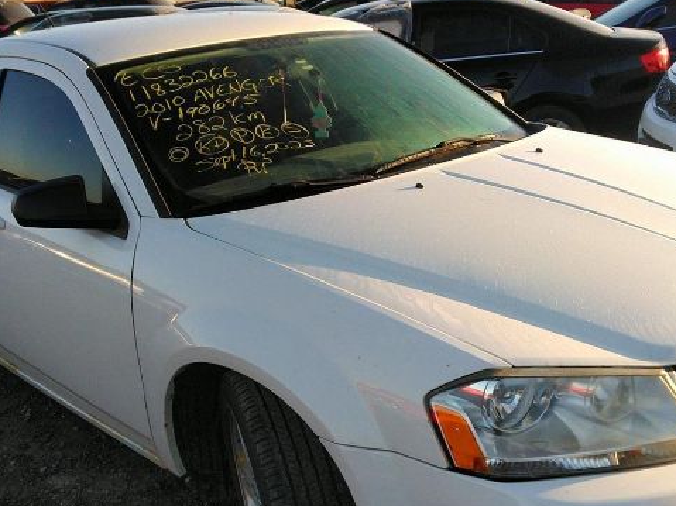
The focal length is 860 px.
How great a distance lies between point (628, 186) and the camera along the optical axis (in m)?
2.67

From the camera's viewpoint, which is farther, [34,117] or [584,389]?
[34,117]

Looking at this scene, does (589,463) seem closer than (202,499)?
Yes

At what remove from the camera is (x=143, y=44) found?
3057 millimetres

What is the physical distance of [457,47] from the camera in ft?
23.4

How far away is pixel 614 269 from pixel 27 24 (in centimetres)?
1229

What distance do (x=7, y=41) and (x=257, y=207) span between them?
162 cm

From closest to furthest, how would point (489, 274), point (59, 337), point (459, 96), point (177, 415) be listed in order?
point (489, 274) < point (177, 415) < point (59, 337) < point (459, 96)

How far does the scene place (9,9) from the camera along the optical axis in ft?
51.5

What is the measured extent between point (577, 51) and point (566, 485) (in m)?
5.46

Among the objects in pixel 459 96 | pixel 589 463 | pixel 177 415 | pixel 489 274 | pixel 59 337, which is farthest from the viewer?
pixel 459 96

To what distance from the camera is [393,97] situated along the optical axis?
3.21 metres

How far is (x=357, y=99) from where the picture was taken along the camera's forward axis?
311 centimetres

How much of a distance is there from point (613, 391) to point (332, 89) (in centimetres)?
168

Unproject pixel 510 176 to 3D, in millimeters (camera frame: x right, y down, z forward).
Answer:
(541, -237, 2746)

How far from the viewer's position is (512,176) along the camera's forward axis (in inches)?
108

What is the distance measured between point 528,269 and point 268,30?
1.66m

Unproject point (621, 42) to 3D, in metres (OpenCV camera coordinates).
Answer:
(2.13, -1.57, 6.67)

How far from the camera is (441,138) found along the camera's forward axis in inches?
121

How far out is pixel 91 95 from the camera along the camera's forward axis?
2780mm

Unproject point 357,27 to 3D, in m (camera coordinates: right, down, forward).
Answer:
(0.08, -0.93, 3.67)

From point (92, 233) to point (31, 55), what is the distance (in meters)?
0.90

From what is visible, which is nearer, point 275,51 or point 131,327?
point 131,327
